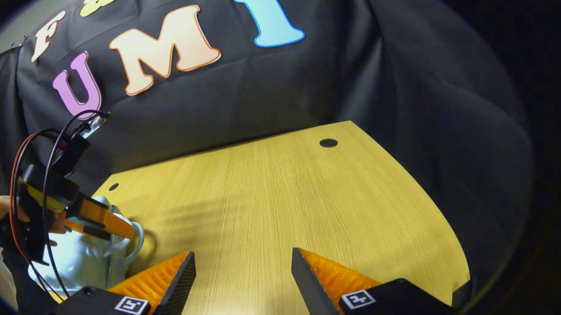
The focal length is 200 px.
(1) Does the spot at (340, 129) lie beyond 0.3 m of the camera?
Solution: Yep.
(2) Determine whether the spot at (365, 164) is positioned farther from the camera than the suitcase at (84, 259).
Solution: Yep.
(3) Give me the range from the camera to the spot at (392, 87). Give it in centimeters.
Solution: About 70.1 cm.
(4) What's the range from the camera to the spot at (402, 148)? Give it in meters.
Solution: About 0.780 m.
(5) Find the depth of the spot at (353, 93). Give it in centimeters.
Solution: About 70.1 cm.
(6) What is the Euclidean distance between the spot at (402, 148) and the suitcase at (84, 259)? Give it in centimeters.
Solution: About 107.8 cm.
